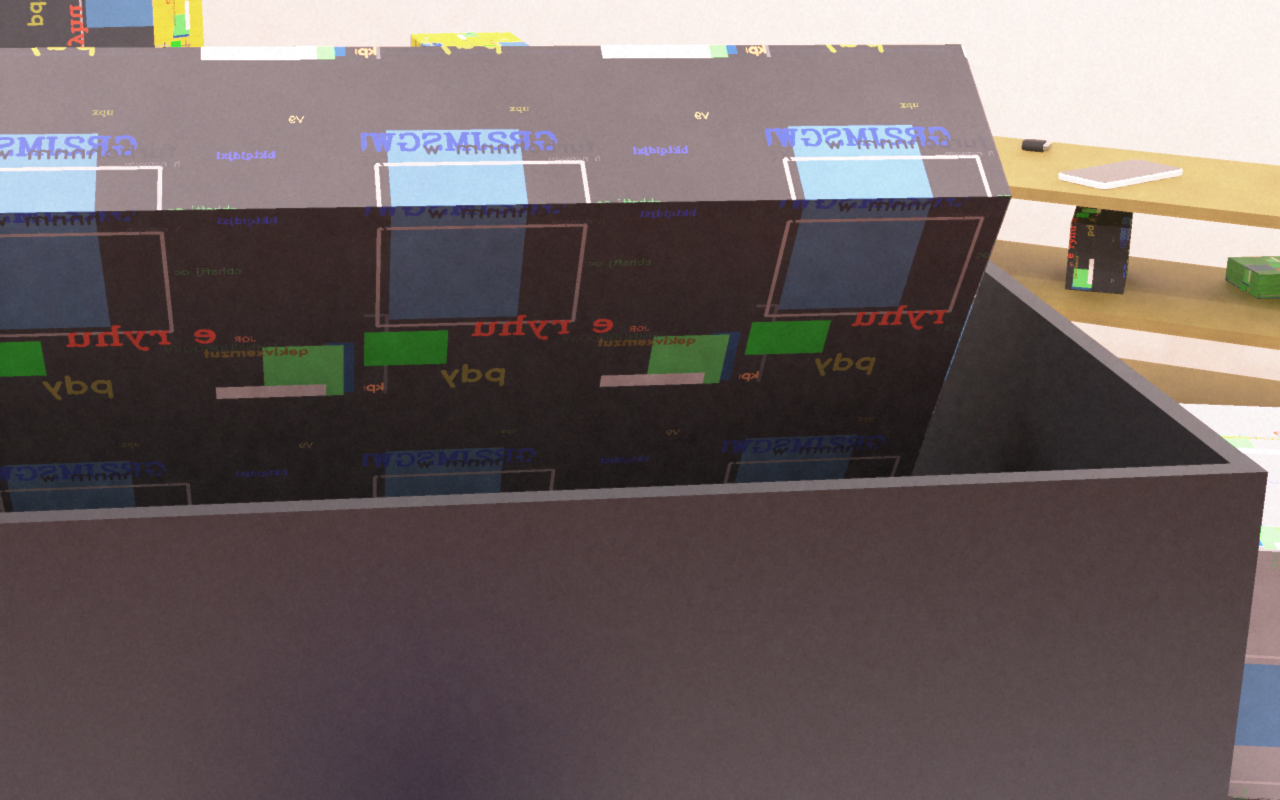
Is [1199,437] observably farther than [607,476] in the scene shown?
No

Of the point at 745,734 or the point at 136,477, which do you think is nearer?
the point at 745,734

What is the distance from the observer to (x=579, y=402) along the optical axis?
1.883 feet

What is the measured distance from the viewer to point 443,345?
1.794ft

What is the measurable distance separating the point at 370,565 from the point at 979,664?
0.466 ft

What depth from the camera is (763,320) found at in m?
0.556

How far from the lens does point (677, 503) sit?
447mm

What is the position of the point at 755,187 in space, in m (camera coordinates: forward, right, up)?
(0.520, 0.029, 0.054)

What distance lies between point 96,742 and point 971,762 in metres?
0.198

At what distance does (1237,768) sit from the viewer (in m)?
0.565

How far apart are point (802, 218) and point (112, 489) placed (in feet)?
0.689

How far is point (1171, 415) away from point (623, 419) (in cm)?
15.6

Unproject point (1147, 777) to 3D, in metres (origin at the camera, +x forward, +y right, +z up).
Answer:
(0.490, 0.121, -0.090)

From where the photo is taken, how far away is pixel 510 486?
60.1cm

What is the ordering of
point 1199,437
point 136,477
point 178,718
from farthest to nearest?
1. point 136,477
2. point 1199,437
3. point 178,718

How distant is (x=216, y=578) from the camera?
17.11 inches

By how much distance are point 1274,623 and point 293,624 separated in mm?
269

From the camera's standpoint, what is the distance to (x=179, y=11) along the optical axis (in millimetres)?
1252

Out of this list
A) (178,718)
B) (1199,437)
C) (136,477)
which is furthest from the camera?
(136,477)

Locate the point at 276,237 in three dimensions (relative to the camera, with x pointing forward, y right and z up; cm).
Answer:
(50.6, -9.0, 4.0)

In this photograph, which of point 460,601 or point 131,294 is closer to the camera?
point 460,601

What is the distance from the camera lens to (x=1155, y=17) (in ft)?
10.224

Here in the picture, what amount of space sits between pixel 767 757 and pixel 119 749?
0.473 ft
